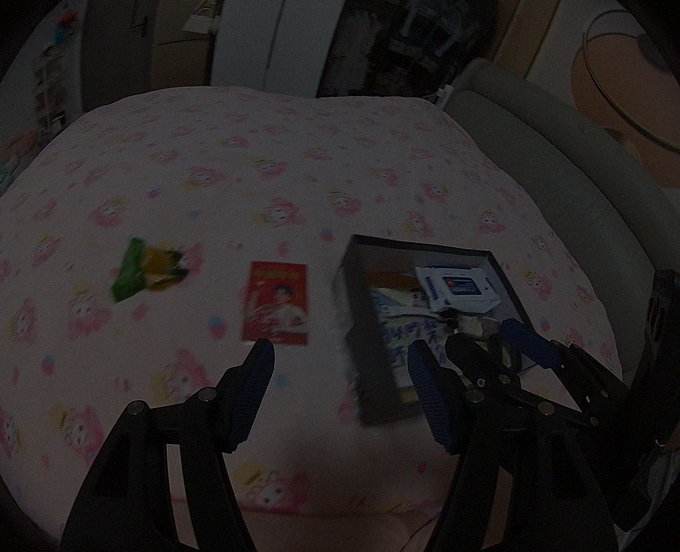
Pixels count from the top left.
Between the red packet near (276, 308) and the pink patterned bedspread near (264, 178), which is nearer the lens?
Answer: red packet
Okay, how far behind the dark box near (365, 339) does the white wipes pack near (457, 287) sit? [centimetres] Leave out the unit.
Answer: 10.4
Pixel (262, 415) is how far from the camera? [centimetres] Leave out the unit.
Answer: 26.6
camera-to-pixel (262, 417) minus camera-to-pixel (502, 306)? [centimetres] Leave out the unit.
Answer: -14.5
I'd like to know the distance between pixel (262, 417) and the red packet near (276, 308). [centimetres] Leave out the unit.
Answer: 14.9
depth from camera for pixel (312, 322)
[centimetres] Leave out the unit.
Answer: 35.5
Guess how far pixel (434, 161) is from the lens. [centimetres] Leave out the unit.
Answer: 73.6
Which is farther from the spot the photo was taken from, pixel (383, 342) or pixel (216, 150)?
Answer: pixel (216, 150)
